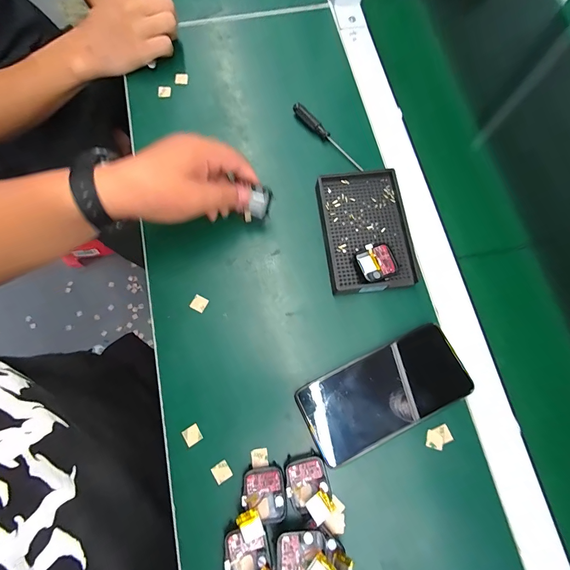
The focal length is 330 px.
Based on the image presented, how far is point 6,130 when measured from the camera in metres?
0.467

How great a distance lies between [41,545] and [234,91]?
0.480 meters

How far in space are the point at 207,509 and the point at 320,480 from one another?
106 millimetres

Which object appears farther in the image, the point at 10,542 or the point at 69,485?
the point at 69,485

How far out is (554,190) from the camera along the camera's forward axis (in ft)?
2.405

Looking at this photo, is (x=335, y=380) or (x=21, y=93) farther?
(x=21, y=93)

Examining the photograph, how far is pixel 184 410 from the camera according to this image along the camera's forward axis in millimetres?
323

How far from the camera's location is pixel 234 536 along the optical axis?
28.7cm

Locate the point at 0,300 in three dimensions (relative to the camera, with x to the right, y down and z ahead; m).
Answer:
(-0.912, 0.048, 1.049)

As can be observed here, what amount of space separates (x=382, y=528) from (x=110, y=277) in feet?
3.532

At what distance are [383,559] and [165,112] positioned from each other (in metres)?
0.542

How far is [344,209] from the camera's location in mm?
370

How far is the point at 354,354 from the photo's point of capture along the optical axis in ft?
1.089

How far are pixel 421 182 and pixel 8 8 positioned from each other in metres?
0.718

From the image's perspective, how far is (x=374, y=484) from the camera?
303 millimetres

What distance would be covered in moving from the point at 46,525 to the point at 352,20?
633mm

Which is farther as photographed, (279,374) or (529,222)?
(529,222)

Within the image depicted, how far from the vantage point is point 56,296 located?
107.6 cm

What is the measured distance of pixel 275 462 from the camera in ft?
1.017

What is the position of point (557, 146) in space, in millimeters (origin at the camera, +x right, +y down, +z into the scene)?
(590, -301, 708)

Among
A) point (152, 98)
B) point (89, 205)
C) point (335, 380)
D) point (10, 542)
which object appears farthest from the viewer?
point (152, 98)

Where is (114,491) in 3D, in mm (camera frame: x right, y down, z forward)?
(-139, 168, 265)

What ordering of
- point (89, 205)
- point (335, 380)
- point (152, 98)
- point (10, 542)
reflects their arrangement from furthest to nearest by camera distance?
point (152, 98)
point (335, 380)
point (89, 205)
point (10, 542)
